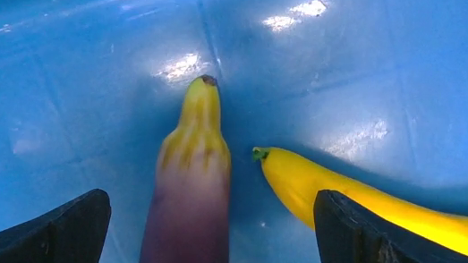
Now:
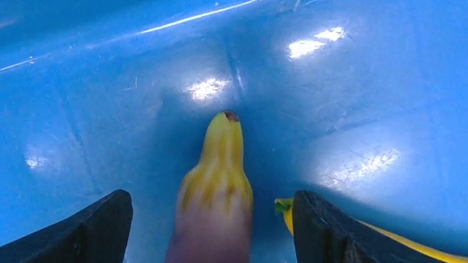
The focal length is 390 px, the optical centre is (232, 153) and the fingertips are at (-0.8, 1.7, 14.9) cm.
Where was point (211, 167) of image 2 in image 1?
[189, 130]
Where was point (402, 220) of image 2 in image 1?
[375, 178]
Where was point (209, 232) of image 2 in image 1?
[189, 192]
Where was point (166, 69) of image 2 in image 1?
[143, 36]
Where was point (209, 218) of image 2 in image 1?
[188, 179]
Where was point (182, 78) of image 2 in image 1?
[158, 45]
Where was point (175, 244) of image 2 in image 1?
[156, 205]
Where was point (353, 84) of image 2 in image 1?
[325, 48]
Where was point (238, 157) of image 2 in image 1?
[215, 120]
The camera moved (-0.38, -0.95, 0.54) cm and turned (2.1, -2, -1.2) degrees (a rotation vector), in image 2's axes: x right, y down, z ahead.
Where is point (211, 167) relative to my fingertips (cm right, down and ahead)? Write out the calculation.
Same point in image 1: (189, 130)
Lens distortion: small
Without the rotation = (189, 130) rotated by (-2.1, 2, 1.2) degrees = (203, 144)
Parallax in y = 144 − 167 = -23 px
Pixels from centre = 144 − 153 = -9 px
Depth = (focal length × move down − pixels from centre × move ahead) ÷ parallax = (390 × (-0.95) − (-9) × 0.54) ÷ (-23) = (-370.5 − (-4.86)) ÷ (-23) = -365.64 ÷ (-23) = 15.9 cm
Right of the camera = (x − centre x) × depth ÷ focal length = (211 − 232) × 15.9 ÷ 390 = -0.9 cm
Down from the camera = (y − centre y) × depth ÷ focal length = (167 − 153) × 15.9 ÷ 390 = 0.6 cm
From the fingertips = (right, down, depth) − fingertips = (-0.9, 0.6, 15.9) − (-0.8, 1.7, 14.9) = (-0.1, -1.1, 1.0) cm
Is that point where the fingertips would close? no
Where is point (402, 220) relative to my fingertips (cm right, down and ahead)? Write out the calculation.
Same point in image 1: (375, 178)
Lens distortion: small
Without the rotation = (375, 178) rotated by (-2.1, 2, 1.2) degrees = (390, 196)
Parallax in y = 196 − 220 = -24 px
Pixels from centre = 196 − 153 = 43 px
Depth = (focal length × move down − pixels from centre × move ahead) ÷ parallax = (390 × (-0.95) − 43 × 0.54) ÷ (-24) = (-370.5 − 23.22) ÷ (-24) = -393.72 ÷ (-24) = 16.4 cm
Right of the camera = (x − centre x) × depth ÷ focal length = (402 − 232) × 16.4 ÷ 390 = 7.1 cm
Down from the camera = (y − centre y) × depth ÷ focal length = (220 − 153) × 16.4 ÷ 390 = 2.8 cm
From the fingertips = (right, down, depth) − fingertips = (7.1, 2.8, 16.4) − (-0.8, 1.7, 14.9) = (7.9, 1.1, 1.5) cm
Is that point where the fingertips would close? no
